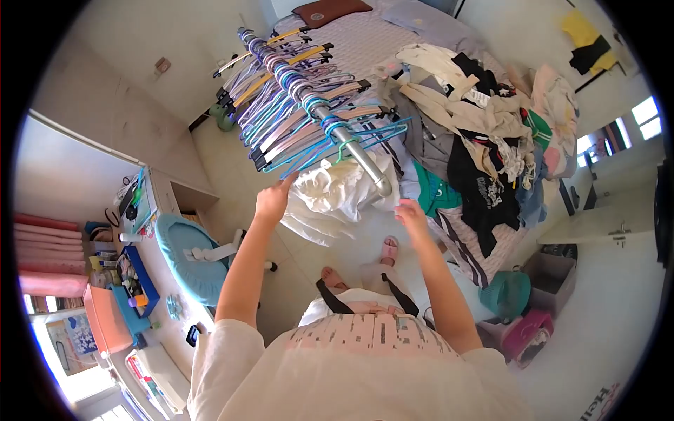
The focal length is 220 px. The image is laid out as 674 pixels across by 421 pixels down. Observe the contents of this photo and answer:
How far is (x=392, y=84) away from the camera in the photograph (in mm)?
768

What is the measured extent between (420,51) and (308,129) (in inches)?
26.58

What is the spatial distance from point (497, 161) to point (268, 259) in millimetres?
1295

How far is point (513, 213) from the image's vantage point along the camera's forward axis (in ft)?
2.60

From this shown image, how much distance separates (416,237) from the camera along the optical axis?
17.60 inches

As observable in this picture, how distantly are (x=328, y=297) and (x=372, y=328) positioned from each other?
0.26 meters

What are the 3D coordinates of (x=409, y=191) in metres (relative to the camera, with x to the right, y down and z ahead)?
(0.310, -0.099, 0.974)

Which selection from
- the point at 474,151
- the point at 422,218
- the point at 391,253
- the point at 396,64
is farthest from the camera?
the point at 391,253

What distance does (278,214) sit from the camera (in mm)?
476

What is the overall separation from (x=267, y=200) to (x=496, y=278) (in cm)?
132.8

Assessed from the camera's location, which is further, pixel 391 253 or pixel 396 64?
pixel 391 253

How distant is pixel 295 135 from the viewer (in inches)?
20.04

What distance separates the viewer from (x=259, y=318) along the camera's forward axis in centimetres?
129.5

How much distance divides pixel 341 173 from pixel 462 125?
0.54 m

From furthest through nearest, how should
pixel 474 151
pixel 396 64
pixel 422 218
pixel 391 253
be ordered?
pixel 391 253, pixel 396 64, pixel 474 151, pixel 422 218

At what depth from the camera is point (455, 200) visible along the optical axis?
2.704 ft

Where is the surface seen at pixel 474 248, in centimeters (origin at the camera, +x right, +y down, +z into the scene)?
(59.3, 16.0, 83.5)

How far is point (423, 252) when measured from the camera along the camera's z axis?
0.43 m

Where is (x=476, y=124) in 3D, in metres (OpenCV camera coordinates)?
(0.487, -0.325, 0.633)

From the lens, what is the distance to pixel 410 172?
0.92 meters

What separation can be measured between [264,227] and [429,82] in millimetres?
795

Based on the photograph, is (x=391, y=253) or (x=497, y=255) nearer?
(x=497, y=255)
